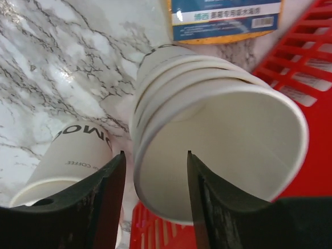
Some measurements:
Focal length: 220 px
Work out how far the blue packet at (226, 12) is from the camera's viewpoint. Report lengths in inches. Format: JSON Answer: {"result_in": 7.7}
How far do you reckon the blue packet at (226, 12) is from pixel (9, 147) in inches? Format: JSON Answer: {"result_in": 10.9}
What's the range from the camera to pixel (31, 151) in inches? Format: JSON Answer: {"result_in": 10.5}
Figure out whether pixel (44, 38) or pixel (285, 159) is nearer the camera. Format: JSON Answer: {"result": "pixel (285, 159)"}
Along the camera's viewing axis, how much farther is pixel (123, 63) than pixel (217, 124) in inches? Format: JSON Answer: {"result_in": 1.9}
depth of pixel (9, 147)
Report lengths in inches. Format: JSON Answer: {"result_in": 10.2}
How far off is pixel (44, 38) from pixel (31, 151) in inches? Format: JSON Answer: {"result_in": 5.4}
